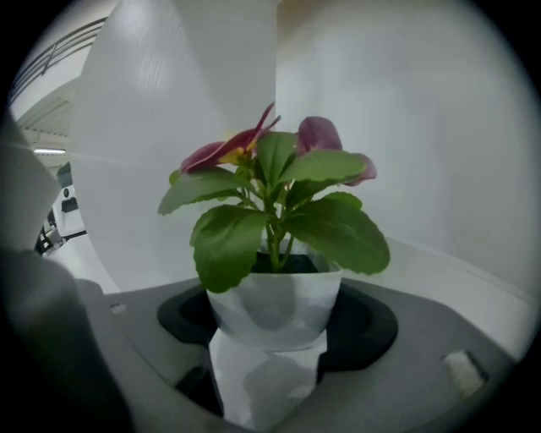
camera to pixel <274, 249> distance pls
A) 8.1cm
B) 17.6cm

A) 8.1cm

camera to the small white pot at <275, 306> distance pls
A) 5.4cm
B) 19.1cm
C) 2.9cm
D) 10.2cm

A) 5.4cm

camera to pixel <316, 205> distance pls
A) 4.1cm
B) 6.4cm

B) 6.4cm

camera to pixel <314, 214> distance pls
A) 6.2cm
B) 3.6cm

A) 6.2cm

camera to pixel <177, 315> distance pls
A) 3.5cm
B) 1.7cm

A) 3.5cm

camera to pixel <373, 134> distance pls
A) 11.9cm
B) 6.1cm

A) 11.9cm

